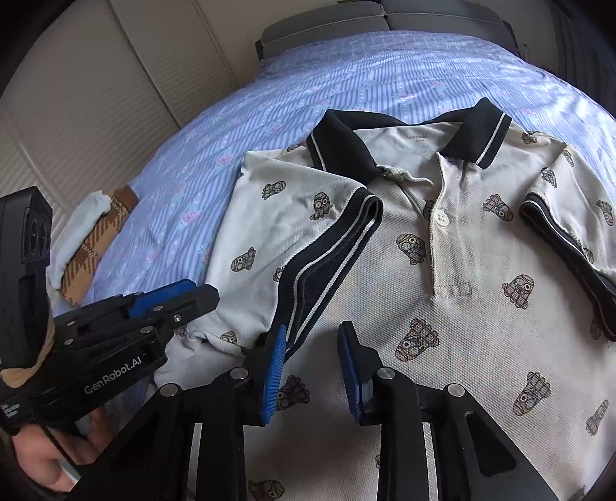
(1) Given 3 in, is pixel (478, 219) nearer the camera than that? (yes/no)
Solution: no
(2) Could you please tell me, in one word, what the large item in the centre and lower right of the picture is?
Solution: Shirt
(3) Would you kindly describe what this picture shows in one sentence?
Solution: A cream polo shirt with a dark collar and small printed figures lies on a bed with a blue striped cover, with black gripper jaws in front of it and another gripper held by a hand at the left.
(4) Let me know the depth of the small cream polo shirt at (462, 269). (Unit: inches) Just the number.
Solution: 4.1
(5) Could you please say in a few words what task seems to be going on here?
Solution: Folding a polo shirt
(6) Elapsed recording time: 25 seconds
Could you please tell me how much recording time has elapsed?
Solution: The elapsed recording time is 25 seconds.
